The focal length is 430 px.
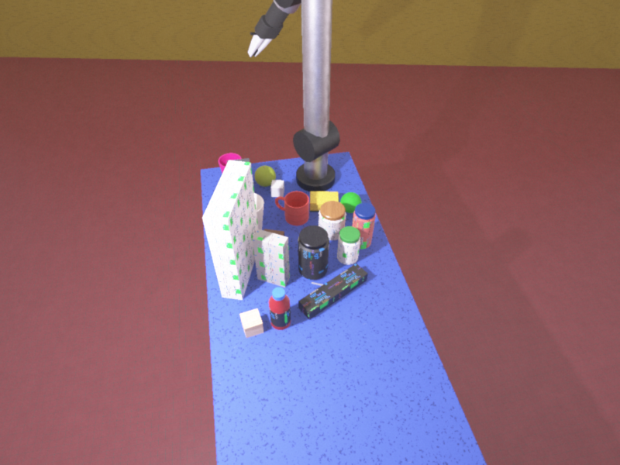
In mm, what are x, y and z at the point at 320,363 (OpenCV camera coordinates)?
(25, 315, 1038)

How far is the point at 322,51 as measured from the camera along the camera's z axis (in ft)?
3.72

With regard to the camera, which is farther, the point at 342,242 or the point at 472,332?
the point at 472,332

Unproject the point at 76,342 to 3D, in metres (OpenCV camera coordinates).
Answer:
(-1.131, 0.531, 2.096)

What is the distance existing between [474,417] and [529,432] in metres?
0.23

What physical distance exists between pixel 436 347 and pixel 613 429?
774 mm

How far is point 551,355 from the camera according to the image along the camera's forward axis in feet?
6.78

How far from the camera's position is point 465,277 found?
2382mm

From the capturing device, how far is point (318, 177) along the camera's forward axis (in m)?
1.44

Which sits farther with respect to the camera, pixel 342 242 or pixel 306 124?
pixel 306 124

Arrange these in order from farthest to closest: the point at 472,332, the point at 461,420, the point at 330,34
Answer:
the point at 472,332 > the point at 330,34 > the point at 461,420

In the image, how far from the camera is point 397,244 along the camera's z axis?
2540mm

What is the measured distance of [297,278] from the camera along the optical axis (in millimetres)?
1209

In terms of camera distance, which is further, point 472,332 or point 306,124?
point 472,332

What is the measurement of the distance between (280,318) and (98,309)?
155.5cm

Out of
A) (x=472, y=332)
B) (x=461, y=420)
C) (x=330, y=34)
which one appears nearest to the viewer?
(x=461, y=420)

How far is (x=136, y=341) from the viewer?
2.10 metres

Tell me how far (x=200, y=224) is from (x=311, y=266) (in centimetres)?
163.4

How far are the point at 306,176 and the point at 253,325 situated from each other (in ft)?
1.94

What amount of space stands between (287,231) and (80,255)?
1684 mm

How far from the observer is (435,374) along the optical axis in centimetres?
102.1

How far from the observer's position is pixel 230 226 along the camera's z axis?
965 mm

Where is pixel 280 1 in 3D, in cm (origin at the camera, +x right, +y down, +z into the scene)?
(-8.0, -62.4, 116.8)
